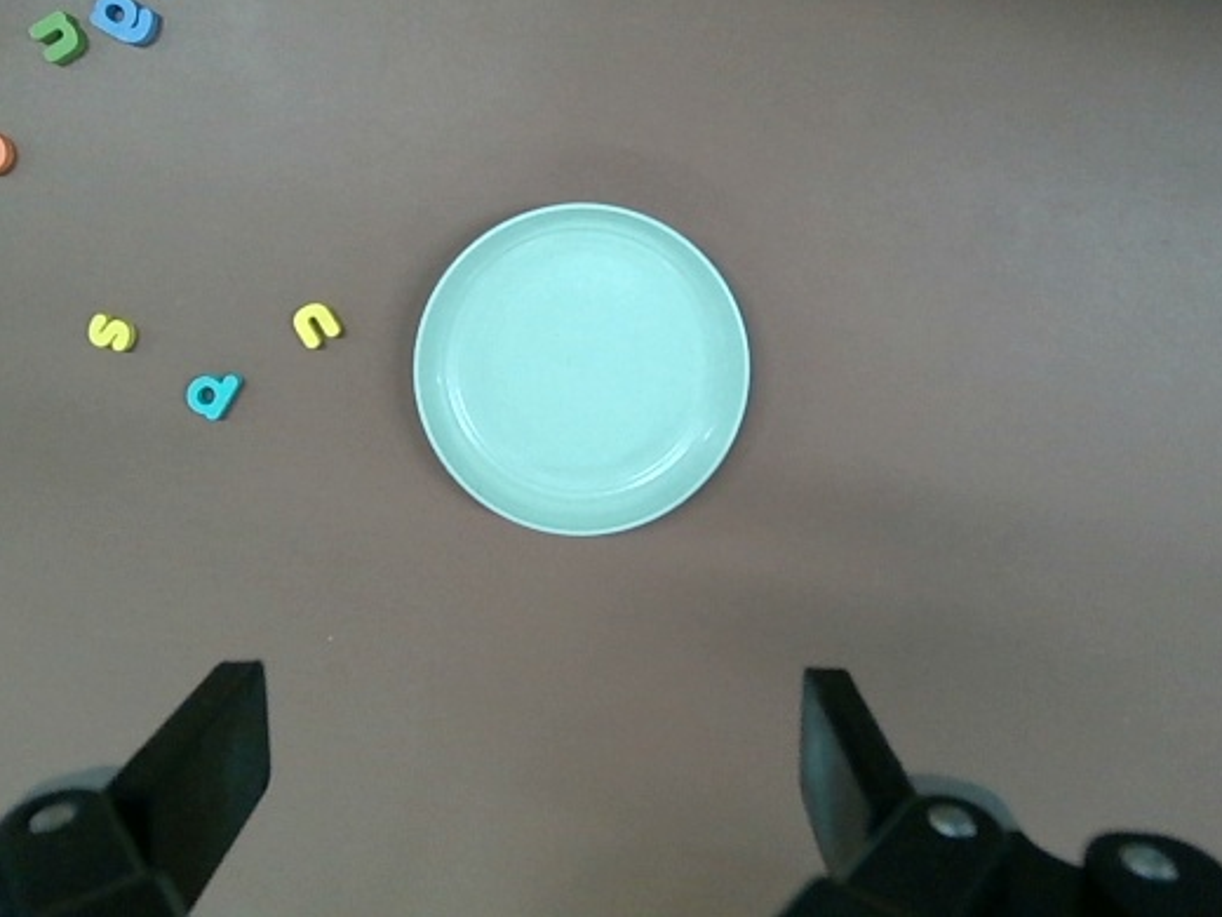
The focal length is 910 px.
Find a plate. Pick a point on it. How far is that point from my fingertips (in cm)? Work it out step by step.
Where the fingertips would meet: at (542, 687), depth: about 16.4 cm
Plate: at (583, 339), depth: about 55.7 cm
Forward = object depth - fingertip depth = 55.7 - 16.4 = 39.3 cm
Right of the fingertips: about -0.1 cm
Down from the fingertips: about -7.0 cm
Straight-line distance = sqrt(forward^2 + right^2 + down^2) = sqrt(39.3^2 + (-0.1)^2 + (-7.0)^2) = 39.9 cm
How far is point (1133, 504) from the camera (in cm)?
58.2
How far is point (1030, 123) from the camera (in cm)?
55.0
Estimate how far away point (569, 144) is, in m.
0.547
